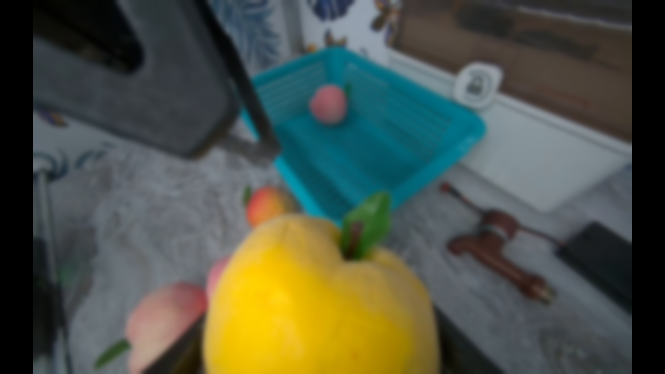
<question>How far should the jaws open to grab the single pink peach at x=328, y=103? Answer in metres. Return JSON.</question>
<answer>{"result_m": 0.075}</answer>
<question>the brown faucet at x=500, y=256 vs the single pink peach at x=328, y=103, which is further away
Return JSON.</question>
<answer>{"result": "single pink peach"}</answer>
